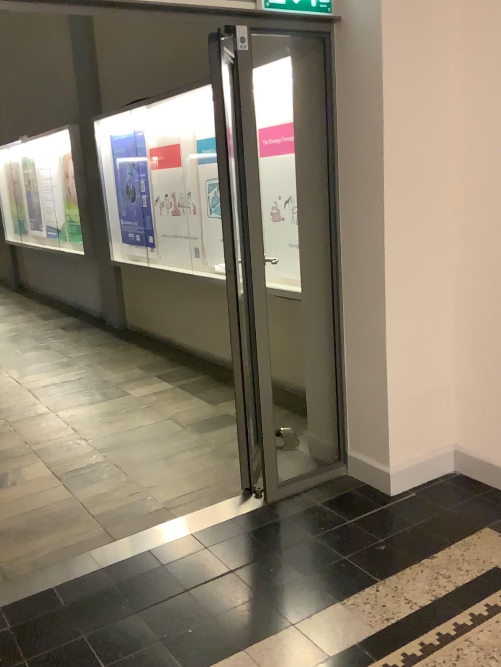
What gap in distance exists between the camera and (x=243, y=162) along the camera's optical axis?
112 inches

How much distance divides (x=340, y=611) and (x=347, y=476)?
108 cm

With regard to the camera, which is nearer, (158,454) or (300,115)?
(300,115)

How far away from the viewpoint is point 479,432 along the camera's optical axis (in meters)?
3.20

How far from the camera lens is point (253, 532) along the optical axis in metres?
2.86

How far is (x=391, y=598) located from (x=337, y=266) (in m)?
1.55

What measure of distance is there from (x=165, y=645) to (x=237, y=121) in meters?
2.06

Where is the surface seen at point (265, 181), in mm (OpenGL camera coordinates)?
(96, 965, -4166)

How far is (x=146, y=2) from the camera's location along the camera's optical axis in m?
2.43

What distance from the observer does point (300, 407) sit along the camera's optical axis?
426 cm

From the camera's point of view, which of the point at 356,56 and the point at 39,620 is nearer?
the point at 39,620

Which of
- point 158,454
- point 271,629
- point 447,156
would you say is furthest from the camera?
point 158,454

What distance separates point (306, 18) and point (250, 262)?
108 centimetres

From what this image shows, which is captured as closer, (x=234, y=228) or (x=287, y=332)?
(x=234, y=228)

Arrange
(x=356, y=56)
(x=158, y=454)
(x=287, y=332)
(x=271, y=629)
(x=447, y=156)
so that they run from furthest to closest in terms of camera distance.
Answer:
(x=287, y=332) → (x=158, y=454) → (x=447, y=156) → (x=356, y=56) → (x=271, y=629)

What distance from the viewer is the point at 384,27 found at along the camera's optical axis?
8.91 feet

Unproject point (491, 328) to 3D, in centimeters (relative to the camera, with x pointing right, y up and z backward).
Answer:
(110, 2, -302)

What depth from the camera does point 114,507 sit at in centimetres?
317

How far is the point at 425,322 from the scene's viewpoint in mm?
3145

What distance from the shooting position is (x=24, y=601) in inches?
97.9

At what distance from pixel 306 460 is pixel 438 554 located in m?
1.01

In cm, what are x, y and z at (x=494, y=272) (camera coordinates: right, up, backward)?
(109, 27, -295)

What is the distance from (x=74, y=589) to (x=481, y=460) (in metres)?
1.94
